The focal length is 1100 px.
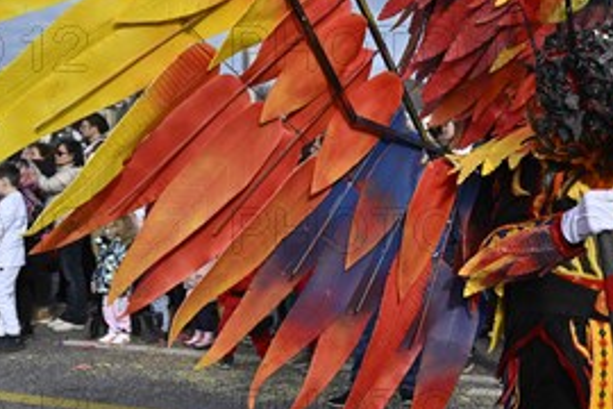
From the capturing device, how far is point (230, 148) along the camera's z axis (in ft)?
9.04

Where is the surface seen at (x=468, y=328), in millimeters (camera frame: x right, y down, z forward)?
(411, 314, 2805)

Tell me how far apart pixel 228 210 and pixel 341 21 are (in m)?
0.55

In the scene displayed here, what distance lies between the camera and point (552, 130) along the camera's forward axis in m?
2.38

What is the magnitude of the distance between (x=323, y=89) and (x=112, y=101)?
1.64 ft

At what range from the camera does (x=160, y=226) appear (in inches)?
108

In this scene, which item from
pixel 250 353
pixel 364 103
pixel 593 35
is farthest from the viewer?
pixel 250 353

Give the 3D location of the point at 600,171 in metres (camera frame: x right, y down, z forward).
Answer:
(0.66, -0.07, 2.43)

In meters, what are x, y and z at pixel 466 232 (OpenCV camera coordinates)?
(0.41, 0.07, 2.84)

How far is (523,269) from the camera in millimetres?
2616

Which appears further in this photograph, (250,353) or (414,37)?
(250,353)

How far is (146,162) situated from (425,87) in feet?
2.31

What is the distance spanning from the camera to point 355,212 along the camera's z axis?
2.82 meters

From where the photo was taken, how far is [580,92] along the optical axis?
2301 mm

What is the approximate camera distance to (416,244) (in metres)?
2.79

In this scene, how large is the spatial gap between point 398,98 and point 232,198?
1.57ft

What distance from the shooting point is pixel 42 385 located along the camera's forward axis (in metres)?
7.38

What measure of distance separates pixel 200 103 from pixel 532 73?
0.80 meters

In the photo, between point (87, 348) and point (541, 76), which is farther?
point (87, 348)

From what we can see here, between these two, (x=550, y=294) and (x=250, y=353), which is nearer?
(x=550, y=294)

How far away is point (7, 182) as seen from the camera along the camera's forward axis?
28.7 ft

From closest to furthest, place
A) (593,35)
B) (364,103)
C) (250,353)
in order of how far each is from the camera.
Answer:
(593,35), (364,103), (250,353)

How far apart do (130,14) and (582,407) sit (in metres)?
1.42
